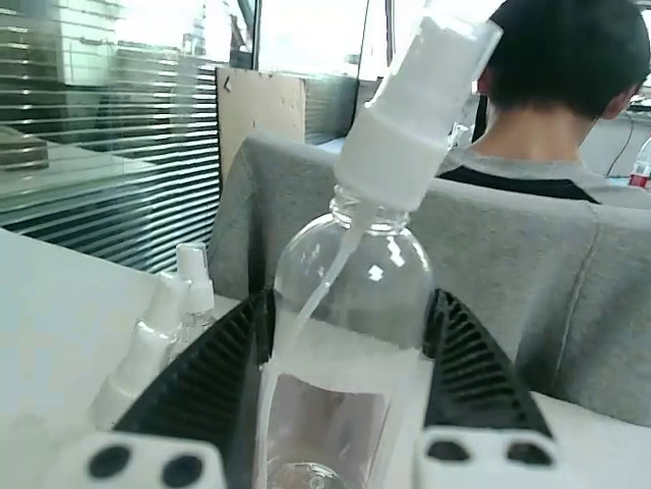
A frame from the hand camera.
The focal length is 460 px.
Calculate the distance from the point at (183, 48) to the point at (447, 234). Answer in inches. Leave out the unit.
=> 39.4
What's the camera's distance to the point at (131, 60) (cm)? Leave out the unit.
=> 101.6
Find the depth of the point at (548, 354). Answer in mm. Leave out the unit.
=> 414
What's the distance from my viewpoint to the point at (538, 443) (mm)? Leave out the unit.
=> 74
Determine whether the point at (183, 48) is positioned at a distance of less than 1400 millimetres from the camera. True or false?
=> True
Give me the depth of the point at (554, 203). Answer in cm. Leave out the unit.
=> 38.3
